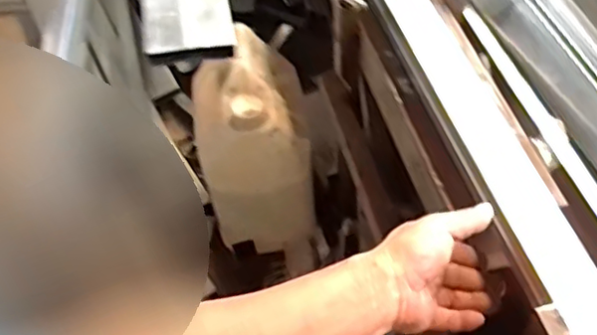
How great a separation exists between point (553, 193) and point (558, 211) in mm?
21

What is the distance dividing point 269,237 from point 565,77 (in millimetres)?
525

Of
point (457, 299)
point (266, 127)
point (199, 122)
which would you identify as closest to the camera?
point (457, 299)

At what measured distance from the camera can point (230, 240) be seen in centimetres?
107.8

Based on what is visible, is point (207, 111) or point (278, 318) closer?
point (278, 318)

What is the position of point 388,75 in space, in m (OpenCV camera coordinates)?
(0.108, -0.108, 0.760)

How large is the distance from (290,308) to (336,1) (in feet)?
1.50

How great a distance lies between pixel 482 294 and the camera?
1.842ft

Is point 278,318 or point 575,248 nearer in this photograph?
point 278,318

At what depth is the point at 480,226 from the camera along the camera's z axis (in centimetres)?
51.6

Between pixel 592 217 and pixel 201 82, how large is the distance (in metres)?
0.66

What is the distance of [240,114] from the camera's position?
0.89 meters

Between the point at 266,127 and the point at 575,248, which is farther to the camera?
the point at 266,127

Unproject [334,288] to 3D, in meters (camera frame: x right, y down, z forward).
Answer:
(0.028, 0.092, 0.465)

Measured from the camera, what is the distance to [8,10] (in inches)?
67.90

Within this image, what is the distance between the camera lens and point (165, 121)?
139.8 cm

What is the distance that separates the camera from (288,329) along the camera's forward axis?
449mm

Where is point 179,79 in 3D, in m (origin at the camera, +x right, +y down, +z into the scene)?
(-0.246, -0.180, 1.369)

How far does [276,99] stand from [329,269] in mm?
511

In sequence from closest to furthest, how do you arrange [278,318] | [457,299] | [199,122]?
[278,318] → [457,299] → [199,122]

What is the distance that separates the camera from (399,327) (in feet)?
1.60

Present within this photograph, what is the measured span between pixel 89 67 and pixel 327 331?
1219mm

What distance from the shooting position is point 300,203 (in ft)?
3.32
